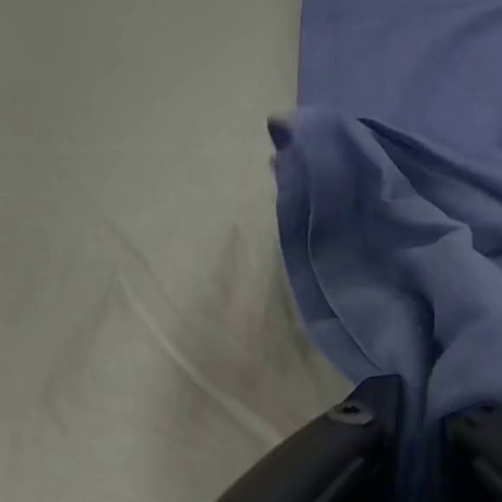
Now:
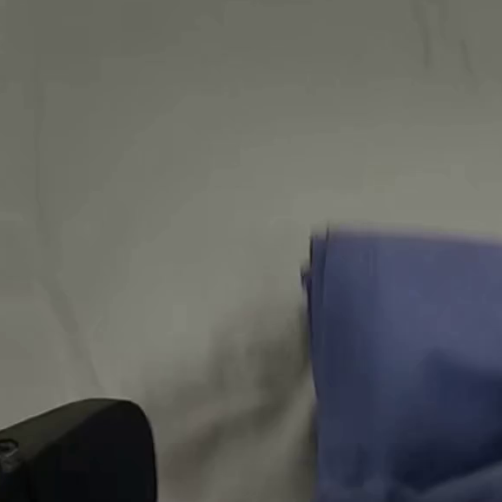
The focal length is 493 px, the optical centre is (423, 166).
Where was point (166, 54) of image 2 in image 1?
[52, 118]
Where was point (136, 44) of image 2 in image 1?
[19, 101]
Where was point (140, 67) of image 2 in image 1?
[12, 150]
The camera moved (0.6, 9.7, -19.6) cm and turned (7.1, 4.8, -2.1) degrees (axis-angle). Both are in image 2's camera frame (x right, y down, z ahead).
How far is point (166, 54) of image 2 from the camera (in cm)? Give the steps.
Same point in image 1: (52, 118)
Lens distortion: too large to triangulate
Estimated depth ≈ 41.4 cm
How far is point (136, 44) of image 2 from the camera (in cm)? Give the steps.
Same point in image 1: (19, 101)
Lens distortion: too large to triangulate
Estimated depth ≈ 42.0 cm
